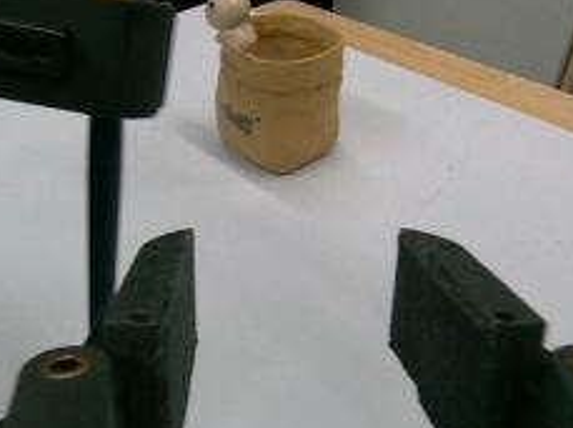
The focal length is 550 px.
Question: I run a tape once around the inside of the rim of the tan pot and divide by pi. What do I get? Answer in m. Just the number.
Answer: 0.07

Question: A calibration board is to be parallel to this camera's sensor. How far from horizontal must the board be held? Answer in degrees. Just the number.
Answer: 51

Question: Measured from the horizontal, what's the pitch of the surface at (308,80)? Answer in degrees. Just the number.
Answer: 83

